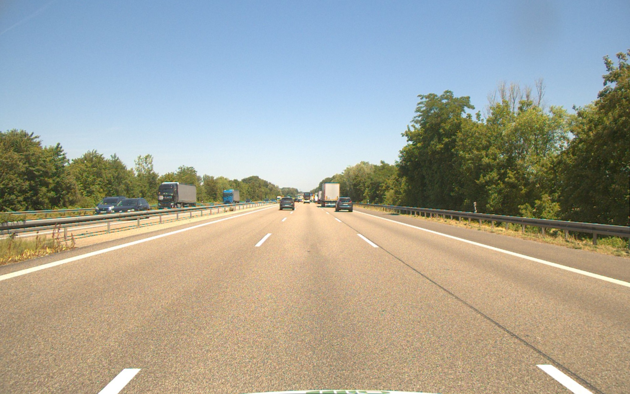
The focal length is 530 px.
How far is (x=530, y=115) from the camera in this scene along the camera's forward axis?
3723cm

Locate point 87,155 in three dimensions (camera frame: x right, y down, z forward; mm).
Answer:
(-34443, -5397, 78403)

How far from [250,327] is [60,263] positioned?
24.4 feet

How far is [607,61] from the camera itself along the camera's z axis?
2276 centimetres

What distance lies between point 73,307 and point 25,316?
0.69 meters

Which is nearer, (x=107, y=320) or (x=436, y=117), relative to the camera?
(x=107, y=320)

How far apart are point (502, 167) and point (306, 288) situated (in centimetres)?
3472

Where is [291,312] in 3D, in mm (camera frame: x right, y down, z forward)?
(-380, 1508, 7056)

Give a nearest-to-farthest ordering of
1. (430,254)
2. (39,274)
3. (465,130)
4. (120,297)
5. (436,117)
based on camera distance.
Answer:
(120,297), (39,274), (430,254), (465,130), (436,117)

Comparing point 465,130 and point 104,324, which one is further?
point 465,130

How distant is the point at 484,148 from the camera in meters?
40.5

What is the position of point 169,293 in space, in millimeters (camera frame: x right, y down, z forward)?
(-2399, 1500, 8417)

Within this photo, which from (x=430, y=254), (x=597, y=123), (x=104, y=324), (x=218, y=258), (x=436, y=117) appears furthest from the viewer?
(x=436, y=117)

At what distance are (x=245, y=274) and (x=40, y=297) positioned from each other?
368 centimetres

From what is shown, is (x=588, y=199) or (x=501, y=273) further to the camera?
(x=588, y=199)

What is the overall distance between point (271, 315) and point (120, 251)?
890cm

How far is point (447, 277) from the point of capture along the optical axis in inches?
405

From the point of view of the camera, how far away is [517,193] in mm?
38860

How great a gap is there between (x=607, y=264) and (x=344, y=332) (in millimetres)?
9546

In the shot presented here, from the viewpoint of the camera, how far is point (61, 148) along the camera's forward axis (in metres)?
66.2

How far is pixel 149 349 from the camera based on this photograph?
5325 millimetres

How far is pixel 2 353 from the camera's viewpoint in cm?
513

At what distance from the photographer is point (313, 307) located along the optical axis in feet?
24.5
